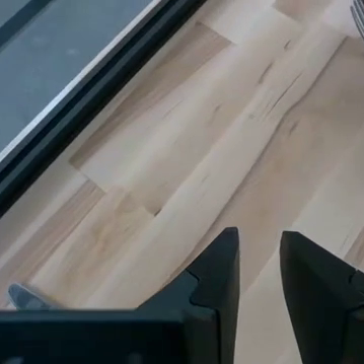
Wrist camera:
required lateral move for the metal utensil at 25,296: Left.
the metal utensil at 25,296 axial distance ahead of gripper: 10cm.
